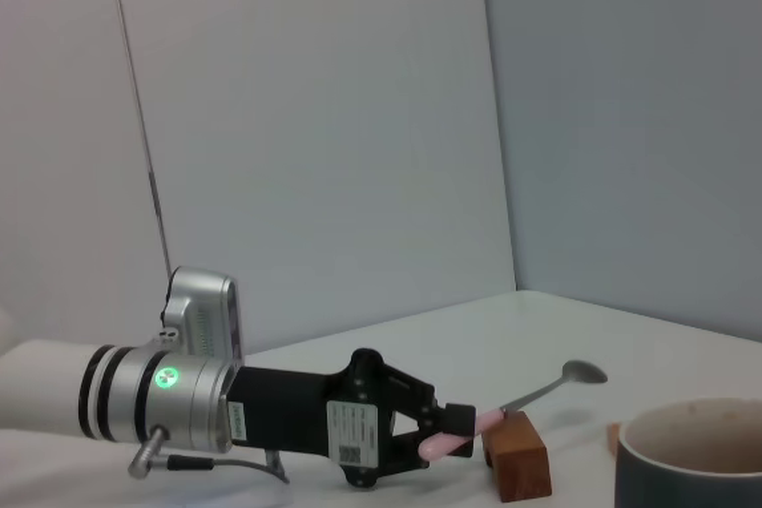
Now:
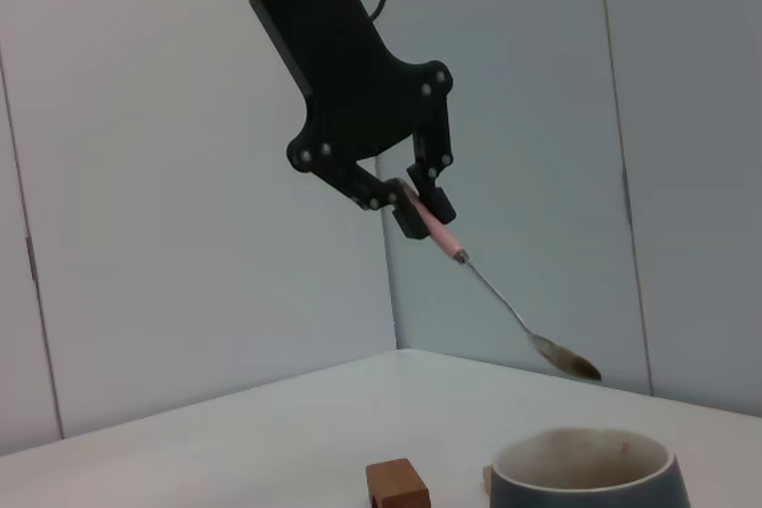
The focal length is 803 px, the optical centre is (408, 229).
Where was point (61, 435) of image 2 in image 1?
hidden
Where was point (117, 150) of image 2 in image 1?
[235, 86]
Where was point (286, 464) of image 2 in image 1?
hidden
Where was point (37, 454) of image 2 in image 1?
hidden
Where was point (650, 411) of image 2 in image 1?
out of view
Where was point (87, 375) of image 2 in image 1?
hidden
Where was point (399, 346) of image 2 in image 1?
[519, 286]
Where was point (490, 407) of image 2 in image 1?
[616, 357]
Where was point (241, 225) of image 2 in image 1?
[357, 162]
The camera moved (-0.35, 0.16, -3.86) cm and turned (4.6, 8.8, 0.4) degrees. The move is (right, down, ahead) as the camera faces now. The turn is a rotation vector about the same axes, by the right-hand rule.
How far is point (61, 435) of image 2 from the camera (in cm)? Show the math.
Match in image 1: hidden, so can't triangulate
Depth ≈ 81.2 cm
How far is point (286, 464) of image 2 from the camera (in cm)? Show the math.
Match in image 1: hidden, so can't triangulate
Depth ≈ 65.1 cm
